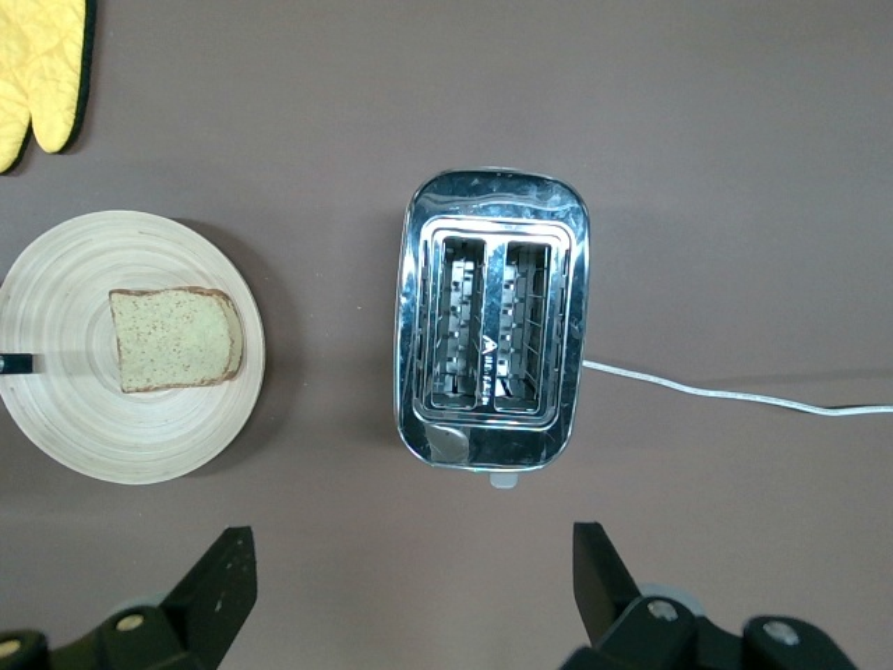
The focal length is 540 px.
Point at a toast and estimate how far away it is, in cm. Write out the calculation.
Position in the image: (175, 339)
Edges: (117, 342), (242, 330)
Size in the image = √((242 - 117)² + (342 - 330)²) = 126 px
Physical size ≈ 14.0 cm
Depth = focal length × physical size / size in the image = 540 × 14.0 / 126 = 60.0 cm
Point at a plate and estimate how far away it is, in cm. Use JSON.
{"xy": [84, 434], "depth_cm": 61.2}
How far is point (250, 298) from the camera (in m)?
0.587
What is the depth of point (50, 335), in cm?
60.5
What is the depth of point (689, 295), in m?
0.614
